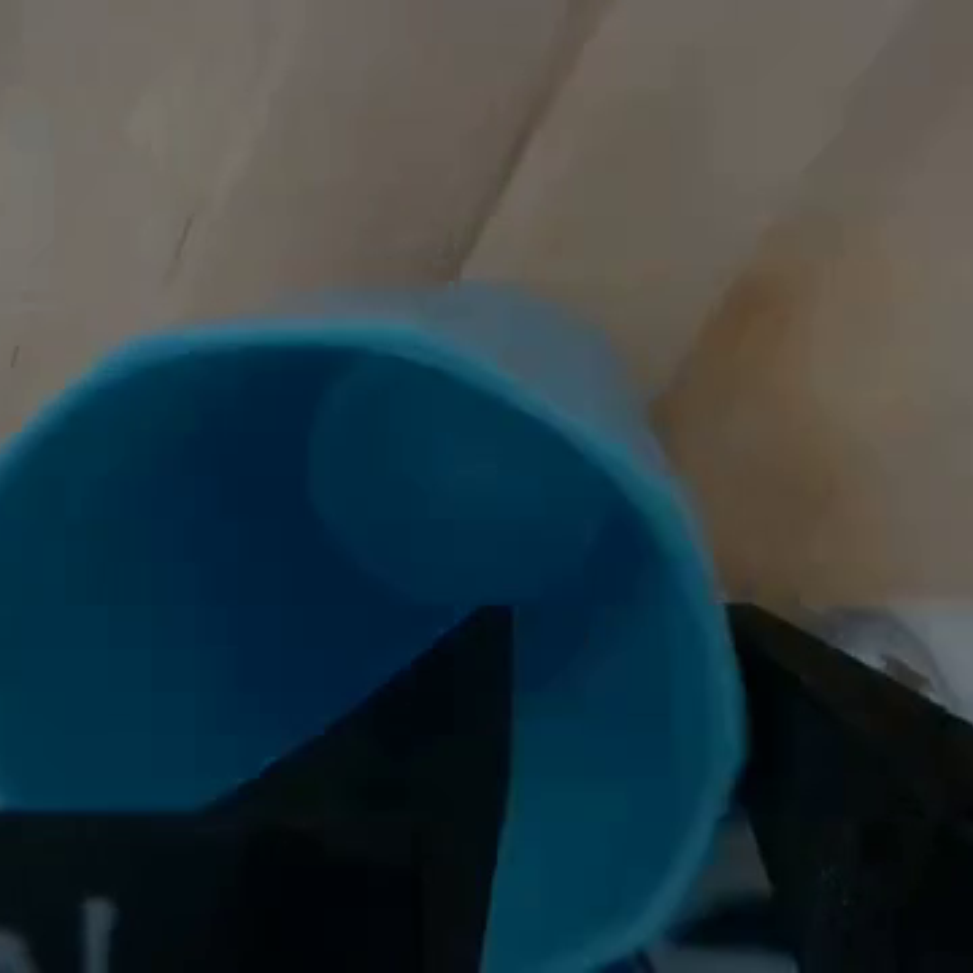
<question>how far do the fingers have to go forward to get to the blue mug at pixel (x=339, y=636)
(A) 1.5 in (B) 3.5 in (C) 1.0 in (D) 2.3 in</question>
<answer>A</answer>
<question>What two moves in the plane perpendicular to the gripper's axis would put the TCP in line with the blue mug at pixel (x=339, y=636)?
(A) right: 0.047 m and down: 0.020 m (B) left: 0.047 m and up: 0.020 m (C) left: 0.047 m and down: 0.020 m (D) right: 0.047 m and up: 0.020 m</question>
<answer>C</answer>
